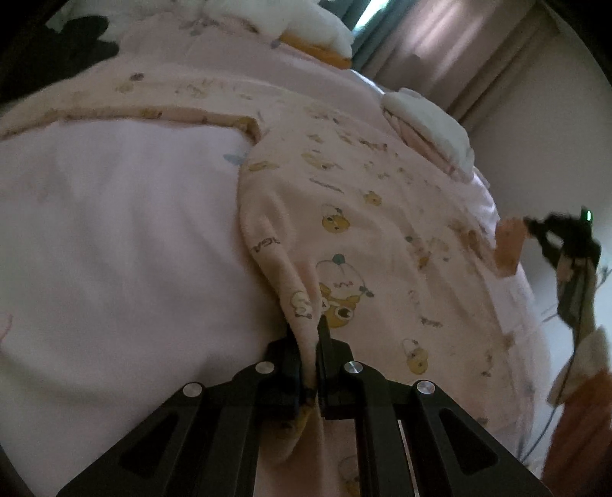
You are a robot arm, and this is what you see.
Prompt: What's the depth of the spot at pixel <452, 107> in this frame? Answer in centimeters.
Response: 97.3 cm

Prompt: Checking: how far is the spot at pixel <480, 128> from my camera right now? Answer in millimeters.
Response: 996 mm

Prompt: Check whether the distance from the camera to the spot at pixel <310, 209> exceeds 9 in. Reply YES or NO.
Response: NO

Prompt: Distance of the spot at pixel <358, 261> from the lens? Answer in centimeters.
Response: 15.1 cm

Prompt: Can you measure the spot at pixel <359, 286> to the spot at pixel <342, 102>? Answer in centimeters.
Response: 39.0 cm

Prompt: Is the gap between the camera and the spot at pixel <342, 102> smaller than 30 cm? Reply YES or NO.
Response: NO

